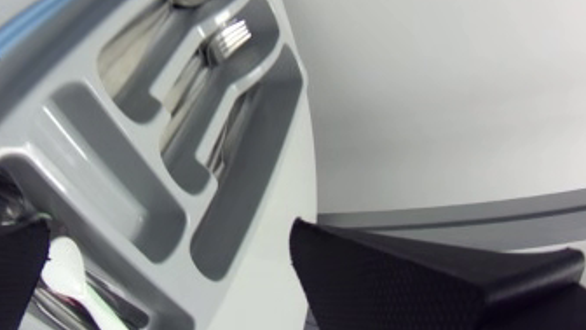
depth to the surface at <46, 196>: 0.168 m
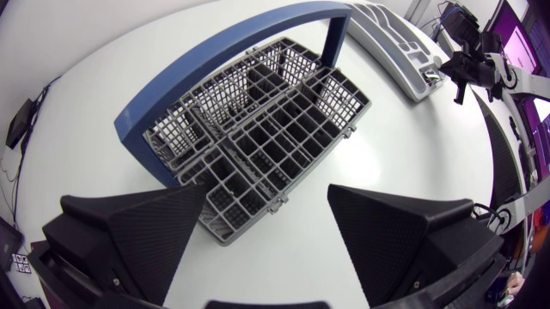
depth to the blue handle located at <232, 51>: 0.090 m
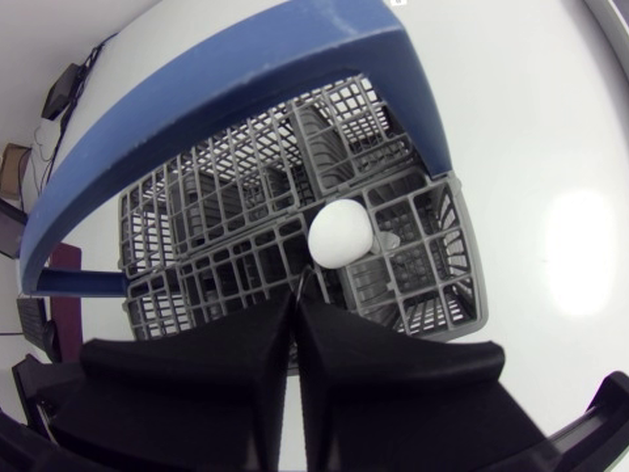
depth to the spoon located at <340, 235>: 0.104 m
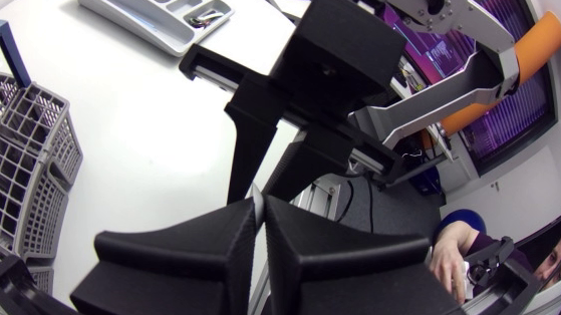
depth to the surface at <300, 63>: 0.103 m
